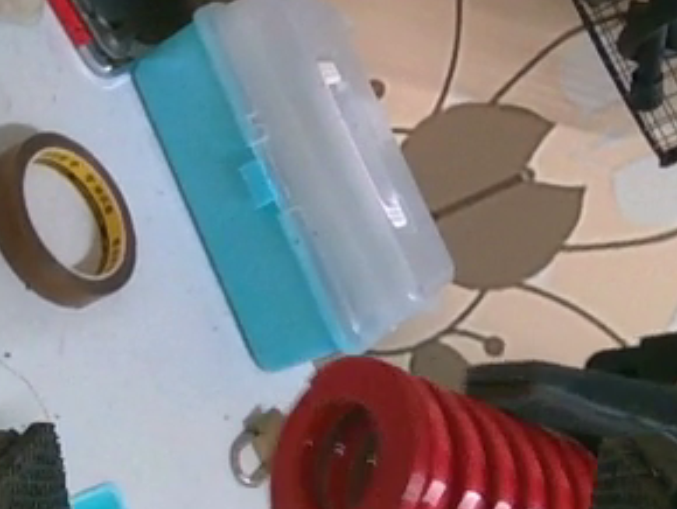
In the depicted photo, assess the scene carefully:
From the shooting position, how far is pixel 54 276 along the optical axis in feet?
1.57

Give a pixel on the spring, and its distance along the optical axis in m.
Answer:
[435, 477], 0.125 m

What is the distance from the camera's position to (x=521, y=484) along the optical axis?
0.14 metres

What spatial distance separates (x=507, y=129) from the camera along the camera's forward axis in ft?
2.28

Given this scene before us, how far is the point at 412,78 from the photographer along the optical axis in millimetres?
717

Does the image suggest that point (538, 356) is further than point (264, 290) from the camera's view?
Yes

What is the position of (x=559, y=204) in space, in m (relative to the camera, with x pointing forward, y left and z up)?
(0.690, -0.167, 0.039)

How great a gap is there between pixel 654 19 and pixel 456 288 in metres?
0.29

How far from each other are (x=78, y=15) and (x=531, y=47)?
33.0 centimetres

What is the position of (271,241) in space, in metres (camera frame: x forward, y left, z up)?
(0.622, 0.045, 0.010)

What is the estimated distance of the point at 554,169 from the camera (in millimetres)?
687

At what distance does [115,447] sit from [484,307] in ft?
1.10

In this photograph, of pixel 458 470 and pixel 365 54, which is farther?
pixel 365 54

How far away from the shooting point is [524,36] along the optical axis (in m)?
0.68

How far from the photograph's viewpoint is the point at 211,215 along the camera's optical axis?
637 millimetres

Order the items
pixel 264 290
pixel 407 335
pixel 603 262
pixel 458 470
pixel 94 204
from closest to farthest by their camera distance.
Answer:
pixel 458 470 → pixel 94 204 → pixel 264 290 → pixel 603 262 → pixel 407 335

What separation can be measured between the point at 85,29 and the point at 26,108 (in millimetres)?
93

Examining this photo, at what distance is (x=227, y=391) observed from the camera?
608 mm
